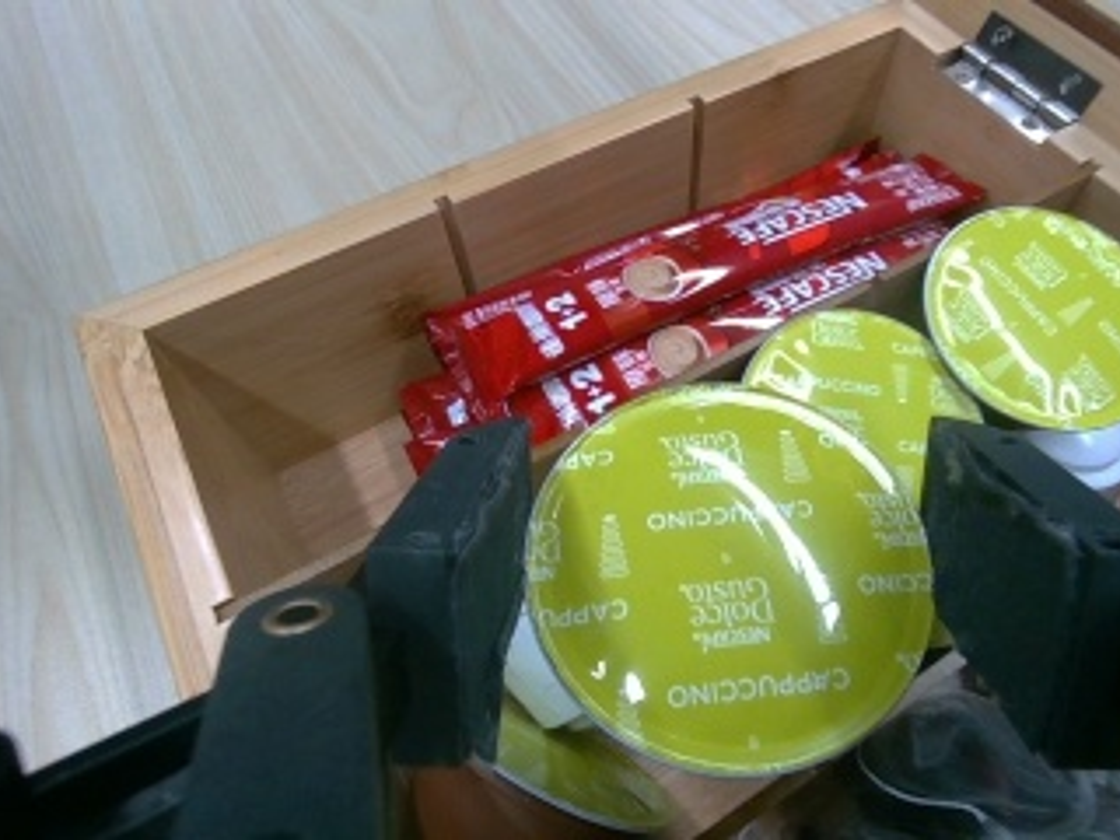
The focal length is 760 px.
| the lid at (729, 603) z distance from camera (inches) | 3.4 |
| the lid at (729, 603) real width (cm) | 4.6 |
